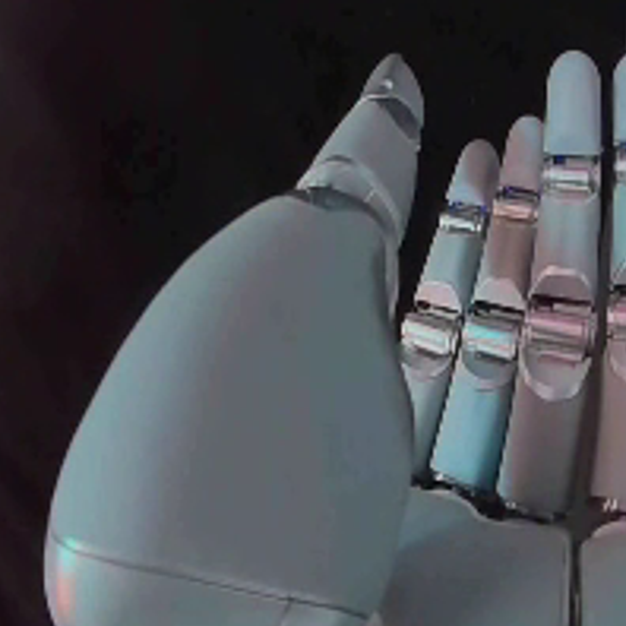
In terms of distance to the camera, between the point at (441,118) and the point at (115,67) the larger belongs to the point at (115,67).
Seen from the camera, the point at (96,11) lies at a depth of sixty-six centimetres.
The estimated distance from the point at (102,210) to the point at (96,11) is thirty-two centimetres.
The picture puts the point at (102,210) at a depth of sixty-two centimetres.
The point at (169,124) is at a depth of sixty centimetres.
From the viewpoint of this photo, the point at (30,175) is sixty-six centimetres away.
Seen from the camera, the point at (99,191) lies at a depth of sixty-two centimetres.
